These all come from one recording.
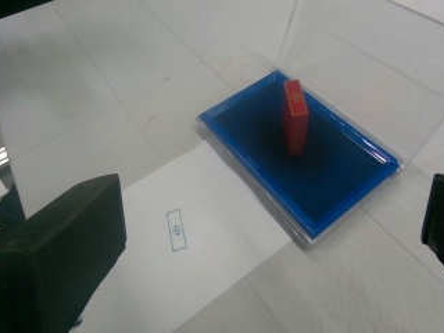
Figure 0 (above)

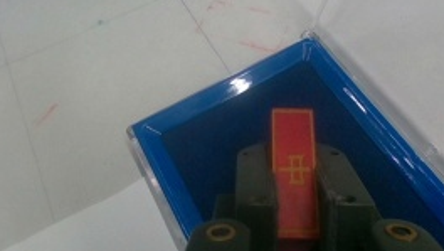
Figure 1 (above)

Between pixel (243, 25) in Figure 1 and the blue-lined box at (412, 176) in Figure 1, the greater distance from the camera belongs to pixel (243, 25) in Figure 1.
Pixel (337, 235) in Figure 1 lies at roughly 7.2 centimetres from the camera.
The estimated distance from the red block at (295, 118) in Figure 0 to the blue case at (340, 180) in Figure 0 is 5.5 centimetres.
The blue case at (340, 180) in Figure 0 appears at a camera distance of 19.7 centimetres.
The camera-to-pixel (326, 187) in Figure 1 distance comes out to 7.8 centimetres.
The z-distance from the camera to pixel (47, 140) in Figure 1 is 16.6 centimetres.
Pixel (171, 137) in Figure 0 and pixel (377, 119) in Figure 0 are 17.0 centimetres apart.
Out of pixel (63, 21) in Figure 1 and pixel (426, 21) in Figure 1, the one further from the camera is pixel (63, 21) in Figure 1.
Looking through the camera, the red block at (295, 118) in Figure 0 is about 18.1 centimetres away.
